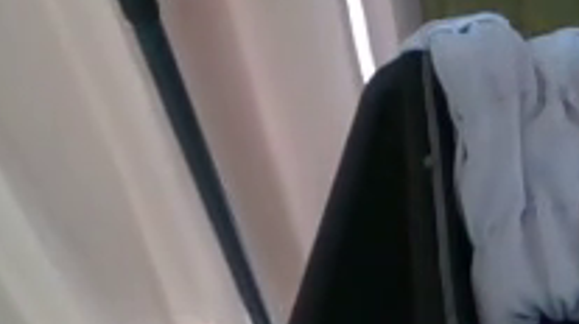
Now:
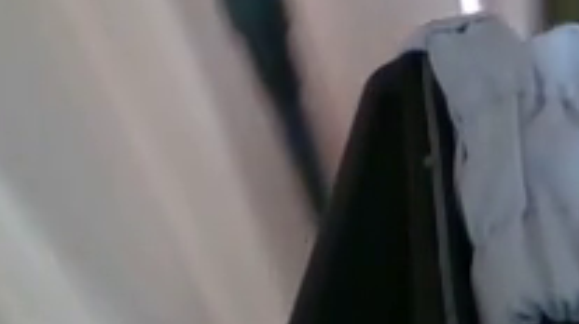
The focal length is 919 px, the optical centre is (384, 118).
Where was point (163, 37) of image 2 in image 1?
out of view
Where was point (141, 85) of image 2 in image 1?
[84, 36]
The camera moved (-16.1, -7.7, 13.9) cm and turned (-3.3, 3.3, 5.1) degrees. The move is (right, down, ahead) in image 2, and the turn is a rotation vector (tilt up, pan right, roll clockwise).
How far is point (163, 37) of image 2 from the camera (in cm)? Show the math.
Same point in image 1: out of view, so can't triangulate
Depth ≈ 68.1 cm
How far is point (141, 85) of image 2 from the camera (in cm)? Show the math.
Same point in image 1: (84, 36)
Lens distortion: small
With the camera's turn undone = (84, 36) rotated by (3.3, -3.3, -5.1) degrees = (14, 10)
Shift in x = 14 − 141 = -127 px
Pixels from centre = 14 − 384 = -370 px
Depth = (focal length × move right − pixels from centre × move ahead) / shift = (919 × (-16.1) − (-370) × 13.9) / (-127) = (-14795.9 − (-5143)) / (-127) = -9652.9 / (-127) = 76.0 cm
